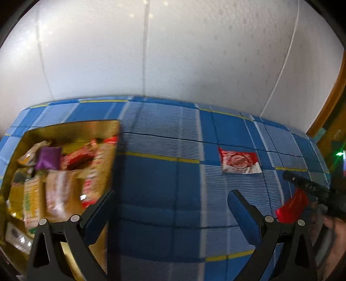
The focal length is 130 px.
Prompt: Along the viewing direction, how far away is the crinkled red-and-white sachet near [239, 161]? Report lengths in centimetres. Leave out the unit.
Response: 23.7

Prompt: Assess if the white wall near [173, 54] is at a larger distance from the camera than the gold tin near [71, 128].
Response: yes

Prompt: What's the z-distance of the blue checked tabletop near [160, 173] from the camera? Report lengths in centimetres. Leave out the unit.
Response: 21.0

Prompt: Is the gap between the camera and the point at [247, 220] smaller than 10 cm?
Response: yes

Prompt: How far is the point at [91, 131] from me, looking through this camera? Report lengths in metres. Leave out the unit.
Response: 0.213

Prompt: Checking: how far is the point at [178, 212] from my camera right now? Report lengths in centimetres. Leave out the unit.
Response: 17.2

